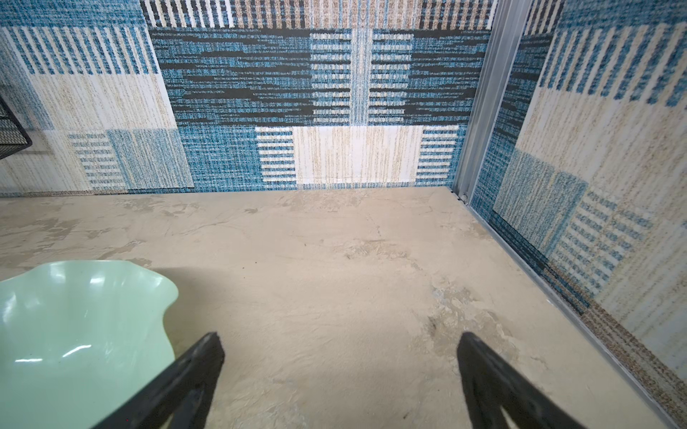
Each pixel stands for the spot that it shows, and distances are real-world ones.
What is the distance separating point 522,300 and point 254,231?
350 millimetres

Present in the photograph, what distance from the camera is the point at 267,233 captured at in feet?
1.171

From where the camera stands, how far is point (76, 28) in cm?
37.0

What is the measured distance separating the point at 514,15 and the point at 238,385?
58.1 cm

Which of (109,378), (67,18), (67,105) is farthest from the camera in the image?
(67,105)

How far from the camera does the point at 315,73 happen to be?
42.0cm

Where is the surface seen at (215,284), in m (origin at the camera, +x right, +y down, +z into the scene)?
(-0.144, 0.079, 0.280)

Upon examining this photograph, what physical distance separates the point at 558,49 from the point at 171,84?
0.585 meters

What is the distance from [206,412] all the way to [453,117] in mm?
523

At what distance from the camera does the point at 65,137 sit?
440mm

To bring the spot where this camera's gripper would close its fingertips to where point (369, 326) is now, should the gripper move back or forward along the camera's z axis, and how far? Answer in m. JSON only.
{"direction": "forward", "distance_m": 0.144}

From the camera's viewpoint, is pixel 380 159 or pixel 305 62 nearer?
pixel 305 62

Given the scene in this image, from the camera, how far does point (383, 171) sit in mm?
510

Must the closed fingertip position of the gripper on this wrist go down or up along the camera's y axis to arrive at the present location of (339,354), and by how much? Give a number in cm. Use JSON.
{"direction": "down", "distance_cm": 6.9}

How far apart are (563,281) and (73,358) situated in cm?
53.6

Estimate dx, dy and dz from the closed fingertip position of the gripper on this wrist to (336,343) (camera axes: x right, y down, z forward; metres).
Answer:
(-0.002, 0.064, 0.130)

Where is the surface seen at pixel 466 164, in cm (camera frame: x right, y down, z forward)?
(26.0, -9.0, 49.6)

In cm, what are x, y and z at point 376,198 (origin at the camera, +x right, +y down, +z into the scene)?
(6.8, -2.3, 44.9)

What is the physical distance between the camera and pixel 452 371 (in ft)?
0.674

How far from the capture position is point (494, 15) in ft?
1.299

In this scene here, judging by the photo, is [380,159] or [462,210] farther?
[380,159]

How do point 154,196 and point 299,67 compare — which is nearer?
point 299,67

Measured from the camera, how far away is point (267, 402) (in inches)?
7.29

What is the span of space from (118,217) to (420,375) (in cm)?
48.0

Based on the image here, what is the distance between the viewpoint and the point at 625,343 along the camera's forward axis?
0.839ft

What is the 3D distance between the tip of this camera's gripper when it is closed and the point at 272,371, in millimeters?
144

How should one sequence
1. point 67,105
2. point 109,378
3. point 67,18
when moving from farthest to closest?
point 67,105, point 67,18, point 109,378
